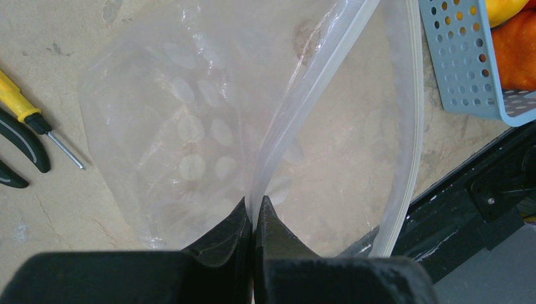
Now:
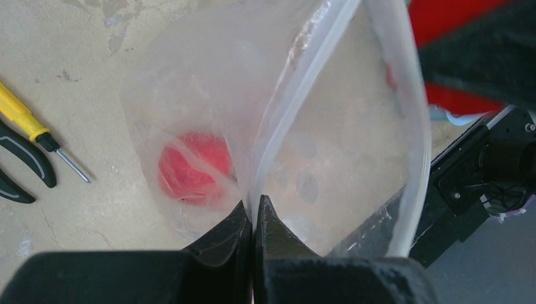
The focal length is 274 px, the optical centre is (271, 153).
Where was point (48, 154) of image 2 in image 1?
[40, 137]
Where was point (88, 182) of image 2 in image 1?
[83, 169]
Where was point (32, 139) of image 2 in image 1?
[21, 119]
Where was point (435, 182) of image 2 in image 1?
[467, 184]
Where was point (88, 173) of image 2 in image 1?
[83, 158]
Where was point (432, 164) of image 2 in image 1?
[464, 164]
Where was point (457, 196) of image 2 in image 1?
[491, 201]
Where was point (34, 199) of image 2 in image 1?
[27, 183]
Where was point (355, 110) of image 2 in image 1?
[383, 99]
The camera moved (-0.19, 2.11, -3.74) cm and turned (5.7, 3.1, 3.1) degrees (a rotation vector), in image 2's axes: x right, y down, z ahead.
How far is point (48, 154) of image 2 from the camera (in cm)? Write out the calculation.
In image 1: (40, 137)
Lens distortion: small
Corrected for the turn = (40, 137) rotated by (-5.7, -3.1, -3.1) degrees = (13, 178)
Disparity in x = 13 - 48 = -35 px
Pixels from centre = 13 - 271 = -258 px
Depth = (focal length * move right - pixels from centre * move ahead) / disparity = (274 * (-0.19) - (-258) * (-3.74)) / (-35) = (-52.06 - 964.92) / (-35) = -1016.98 / (-35) = 29.1 cm
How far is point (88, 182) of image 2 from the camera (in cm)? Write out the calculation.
In image 1: (83, 169)
Lens distortion: small
Corrected for the turn = (83, 169) rotated by (-5.7, -3.1, -3.1) degrees = (60, 209)
Disparity in x = 60 - 88 = -28 px
Pixels from centre = 60 - 271 = -211 px
Depth = (focal length * move right - pixels from centre * move ahead) / disparity = (274 * (-0.19) - (-211) * (-3.74)) / (-28) = (-52.06 - 789.14) / (-28) = -841.2 / (-28) = 30.0 cm
